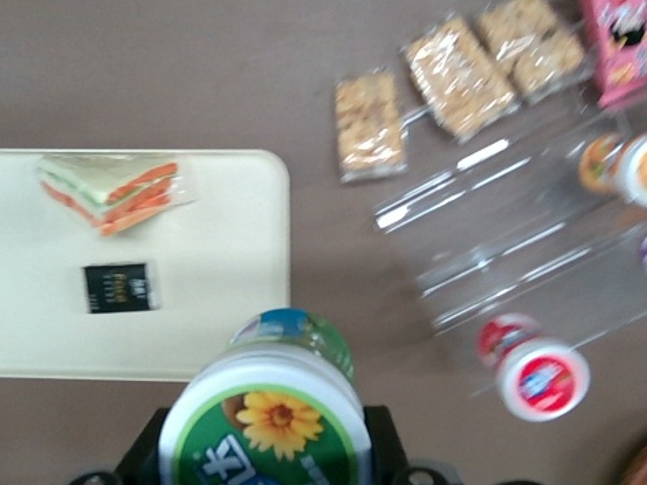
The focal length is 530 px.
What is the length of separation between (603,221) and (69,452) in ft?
2.229

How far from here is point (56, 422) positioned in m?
0.625

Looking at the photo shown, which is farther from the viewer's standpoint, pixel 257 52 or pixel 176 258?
pixel 176 258

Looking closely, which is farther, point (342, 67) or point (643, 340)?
point (643, 340)

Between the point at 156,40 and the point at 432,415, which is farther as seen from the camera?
the point at 432,415

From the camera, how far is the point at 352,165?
20.38 inches

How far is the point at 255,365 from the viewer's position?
12.8 centimetres

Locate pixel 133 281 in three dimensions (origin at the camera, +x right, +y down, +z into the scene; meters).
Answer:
(-0.206, 0.042, 0.566)

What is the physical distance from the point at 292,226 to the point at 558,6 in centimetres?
35.6

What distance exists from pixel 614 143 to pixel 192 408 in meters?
0.442

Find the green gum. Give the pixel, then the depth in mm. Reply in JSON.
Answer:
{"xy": [265, 448], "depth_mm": 127}

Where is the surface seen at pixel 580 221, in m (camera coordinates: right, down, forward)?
(0.279, -0.023, 0.580)

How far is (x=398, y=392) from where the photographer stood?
2.029ft

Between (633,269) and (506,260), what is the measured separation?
0.142m

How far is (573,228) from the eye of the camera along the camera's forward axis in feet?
1.908

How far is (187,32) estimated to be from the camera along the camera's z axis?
54.7 cm

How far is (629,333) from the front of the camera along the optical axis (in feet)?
1.985

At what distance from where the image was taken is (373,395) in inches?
24.38
